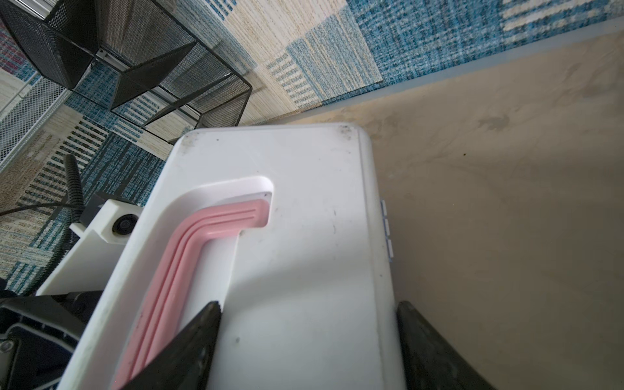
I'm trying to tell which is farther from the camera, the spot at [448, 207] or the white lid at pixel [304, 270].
The spot at [448, 207].
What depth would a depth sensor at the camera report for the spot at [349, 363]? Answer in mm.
75 millimetres.
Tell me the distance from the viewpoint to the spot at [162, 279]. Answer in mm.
107 millimetres.
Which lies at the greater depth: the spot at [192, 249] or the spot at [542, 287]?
The spot at [542, 287].
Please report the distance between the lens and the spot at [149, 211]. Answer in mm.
122 millimetres.
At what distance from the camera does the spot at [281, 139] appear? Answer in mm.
129 millimetres.
